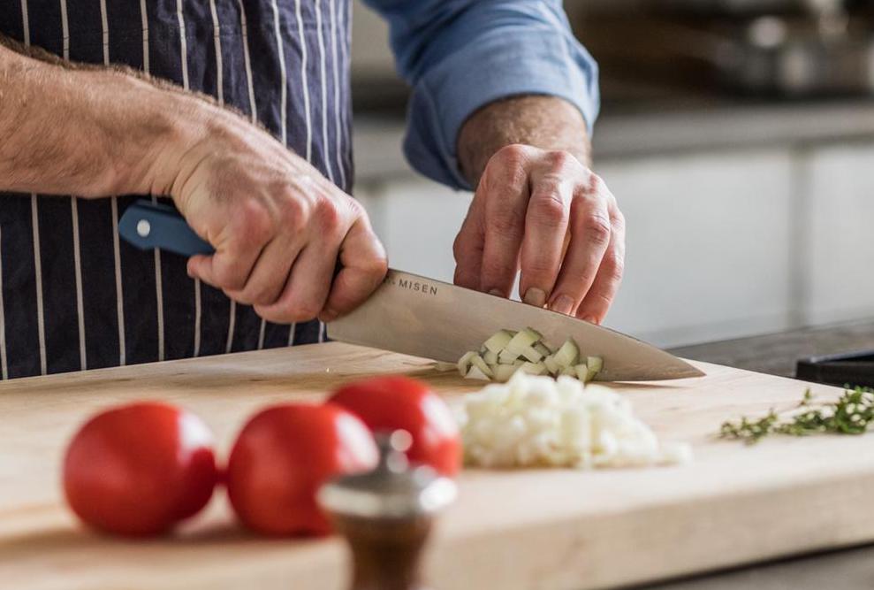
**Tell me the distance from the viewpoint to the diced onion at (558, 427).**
Approximately 0.937m

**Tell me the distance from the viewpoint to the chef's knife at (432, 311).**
Approximately 1.141m

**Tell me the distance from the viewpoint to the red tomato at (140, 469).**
Approximately 0.837m

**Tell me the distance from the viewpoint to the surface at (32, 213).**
Approximately 1.162m

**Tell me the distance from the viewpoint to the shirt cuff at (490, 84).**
Approximately 1.330m

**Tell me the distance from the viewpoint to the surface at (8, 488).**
Approximately 0.915m

